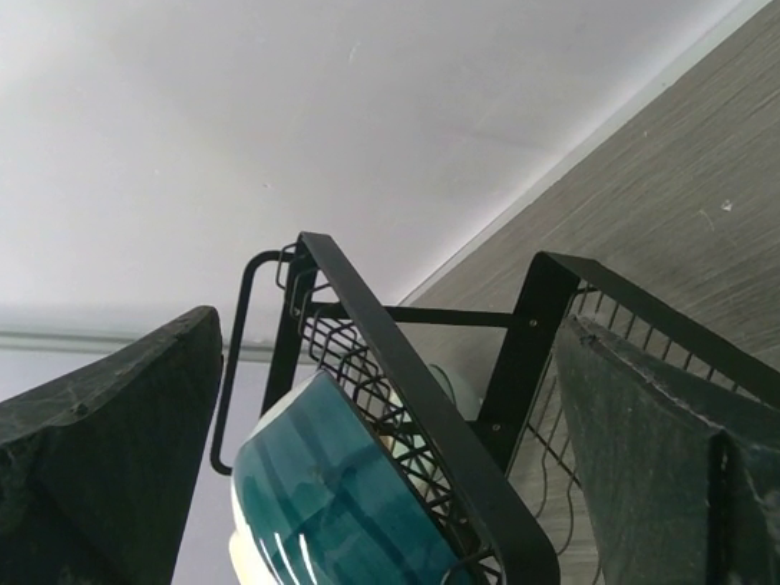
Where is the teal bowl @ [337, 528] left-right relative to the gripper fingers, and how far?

Left 1.6 centimetres.

